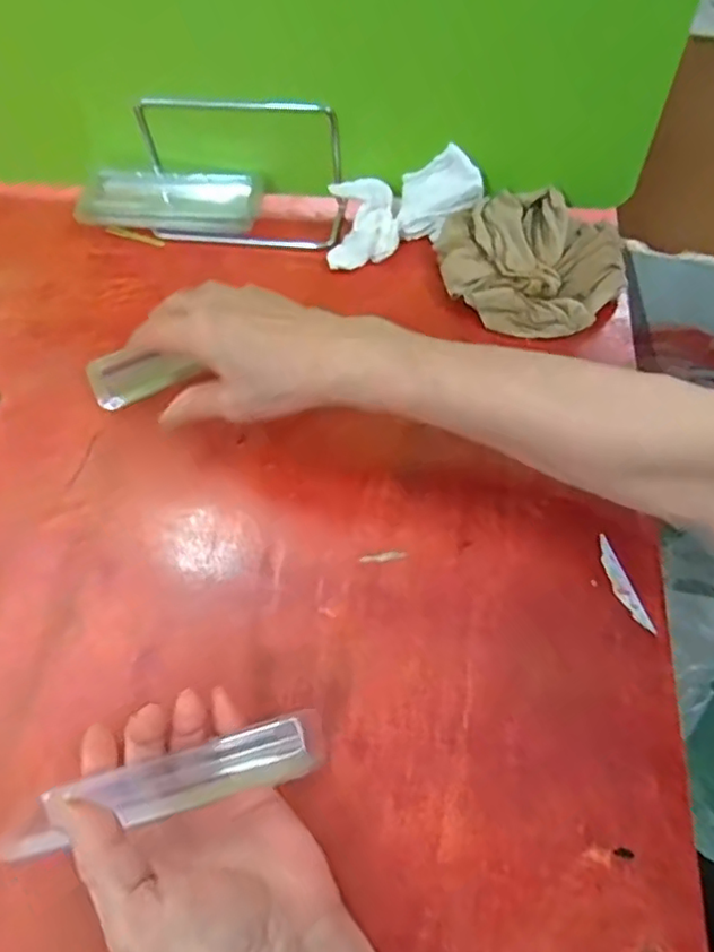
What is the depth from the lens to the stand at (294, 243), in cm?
50.8
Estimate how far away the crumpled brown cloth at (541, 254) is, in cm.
47.3
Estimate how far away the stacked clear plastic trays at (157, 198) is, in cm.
53.6
